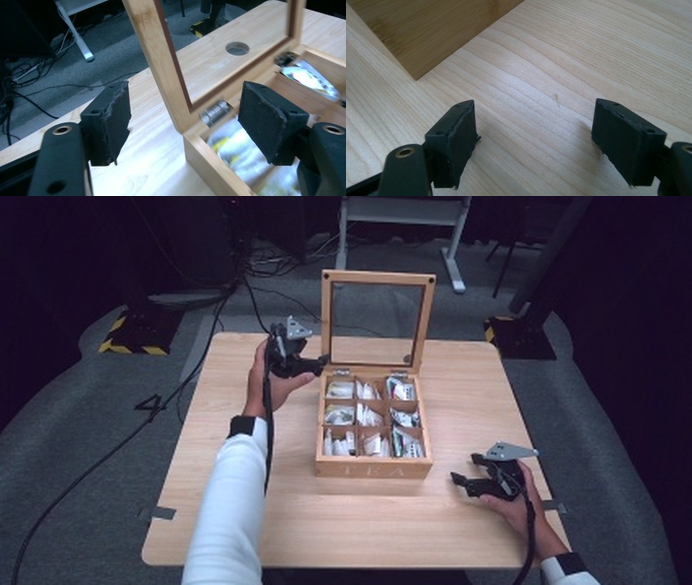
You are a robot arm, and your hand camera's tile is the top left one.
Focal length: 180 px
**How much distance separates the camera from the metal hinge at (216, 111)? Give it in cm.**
20.1

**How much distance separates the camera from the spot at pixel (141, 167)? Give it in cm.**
24.3

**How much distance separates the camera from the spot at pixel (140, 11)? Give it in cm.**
12.2

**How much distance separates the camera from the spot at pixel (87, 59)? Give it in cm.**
148.4

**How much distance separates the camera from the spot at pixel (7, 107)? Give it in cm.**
121.7

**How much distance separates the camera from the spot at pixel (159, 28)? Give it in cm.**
13.4

